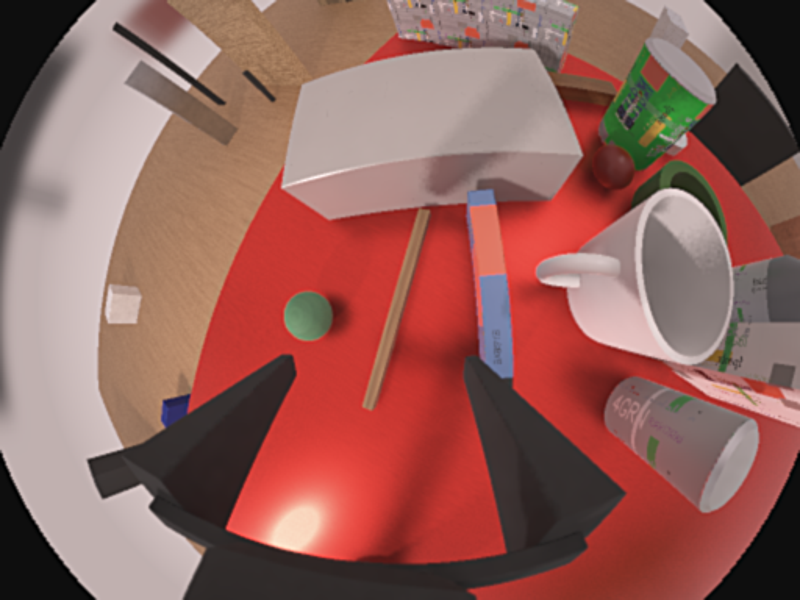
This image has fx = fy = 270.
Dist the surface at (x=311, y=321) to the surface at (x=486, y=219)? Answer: 0.139 m
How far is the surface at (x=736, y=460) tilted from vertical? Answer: 89 degrees
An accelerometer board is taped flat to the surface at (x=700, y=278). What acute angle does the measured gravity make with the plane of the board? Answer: 1 degree
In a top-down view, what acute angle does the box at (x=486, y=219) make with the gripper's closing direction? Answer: 86 degrees
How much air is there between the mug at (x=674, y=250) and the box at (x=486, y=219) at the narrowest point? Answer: 0.019 m
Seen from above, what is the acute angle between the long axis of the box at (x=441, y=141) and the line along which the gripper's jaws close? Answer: 2 degrees
